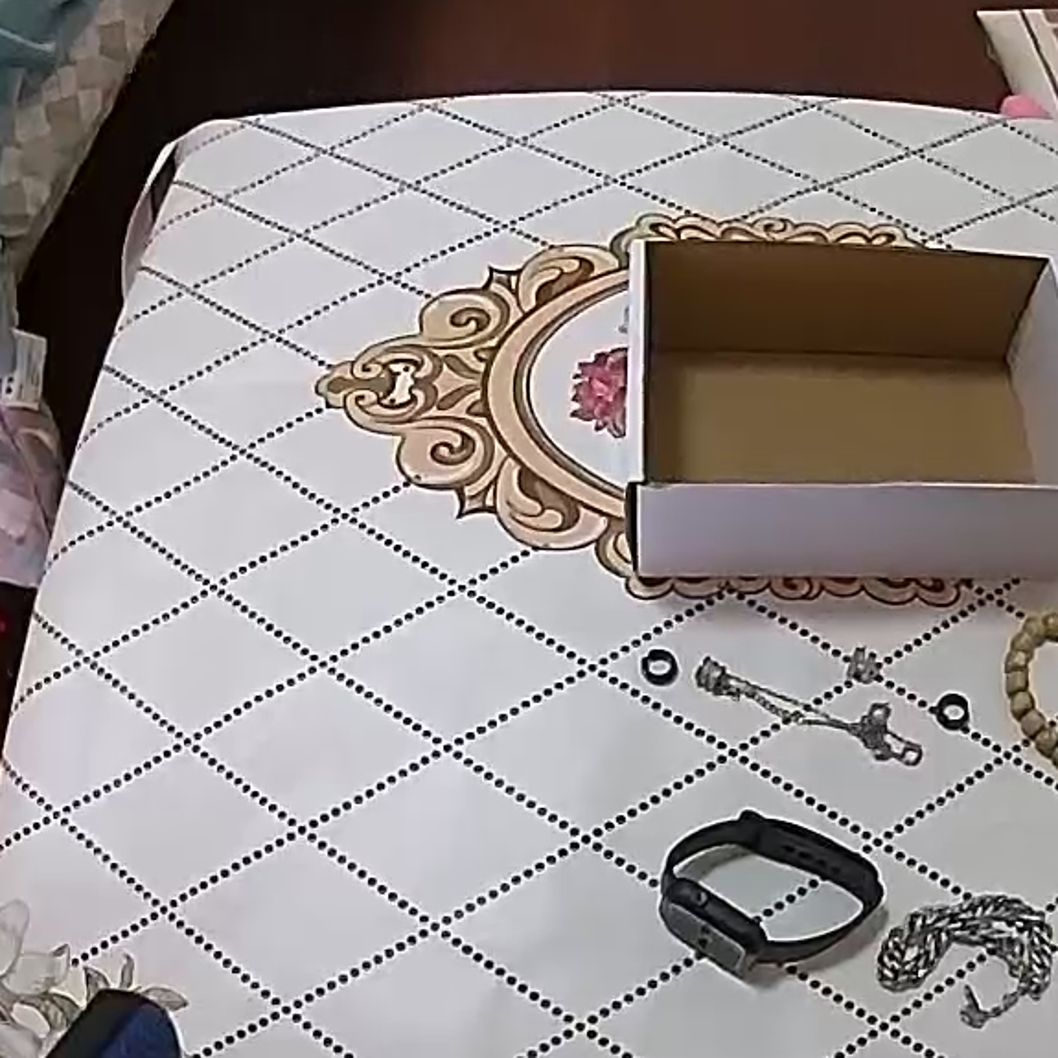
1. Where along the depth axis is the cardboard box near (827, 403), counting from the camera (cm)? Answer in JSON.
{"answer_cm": 48.7}
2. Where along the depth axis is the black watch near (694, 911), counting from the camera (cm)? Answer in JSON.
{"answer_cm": 39.2}
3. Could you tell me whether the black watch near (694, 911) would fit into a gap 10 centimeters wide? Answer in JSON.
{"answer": true}
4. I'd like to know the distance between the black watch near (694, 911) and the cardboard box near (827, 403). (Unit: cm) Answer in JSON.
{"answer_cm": 23.3}
